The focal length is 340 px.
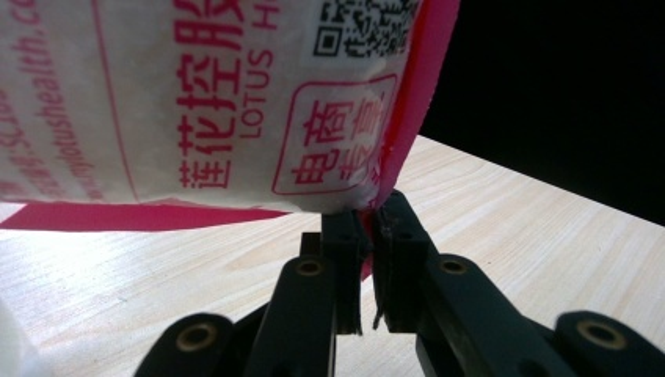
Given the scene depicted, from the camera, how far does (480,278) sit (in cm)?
6.8

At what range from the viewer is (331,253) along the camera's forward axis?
0.078 m

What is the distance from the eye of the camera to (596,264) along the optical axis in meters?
0.210

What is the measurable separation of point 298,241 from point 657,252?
236mm

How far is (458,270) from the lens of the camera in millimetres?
72

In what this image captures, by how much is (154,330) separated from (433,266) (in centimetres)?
14.6

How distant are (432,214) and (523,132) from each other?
0.207 m

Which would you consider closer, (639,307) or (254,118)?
(254,118)

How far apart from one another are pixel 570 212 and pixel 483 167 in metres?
0.085

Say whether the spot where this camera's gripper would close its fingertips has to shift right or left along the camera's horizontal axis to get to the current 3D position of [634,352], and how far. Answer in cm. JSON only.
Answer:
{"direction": "right", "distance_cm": 3.5}

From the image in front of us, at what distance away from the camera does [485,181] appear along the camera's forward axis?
0.300 metres

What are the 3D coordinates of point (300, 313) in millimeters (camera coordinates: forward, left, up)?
(58, 5, -22)

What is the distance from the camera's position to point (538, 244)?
0.741 ft

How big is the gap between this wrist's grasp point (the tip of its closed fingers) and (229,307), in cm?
10.4

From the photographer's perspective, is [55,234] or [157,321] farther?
[55,234]

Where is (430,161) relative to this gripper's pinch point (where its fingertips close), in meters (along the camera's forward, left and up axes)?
(0.220, -0.086, 0.033)

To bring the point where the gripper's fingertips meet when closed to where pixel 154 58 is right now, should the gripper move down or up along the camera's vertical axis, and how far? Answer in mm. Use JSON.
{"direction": "up", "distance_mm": 27}

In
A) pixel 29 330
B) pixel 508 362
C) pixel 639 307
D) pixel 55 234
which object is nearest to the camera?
pixel 508 362

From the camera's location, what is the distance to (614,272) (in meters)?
0.204

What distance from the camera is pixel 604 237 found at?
233 mm

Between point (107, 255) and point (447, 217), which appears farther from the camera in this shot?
point (447, 217)

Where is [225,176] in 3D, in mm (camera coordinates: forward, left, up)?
(71, 22, 2)

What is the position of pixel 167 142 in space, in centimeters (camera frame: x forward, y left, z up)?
(6.4, 3.1, 0.9)

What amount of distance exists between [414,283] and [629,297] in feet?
0.614

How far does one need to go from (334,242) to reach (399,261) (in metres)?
0.015

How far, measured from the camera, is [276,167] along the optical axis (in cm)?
7.2

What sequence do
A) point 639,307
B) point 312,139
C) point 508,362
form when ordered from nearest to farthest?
point 508,362
point 312,139
point 639,307
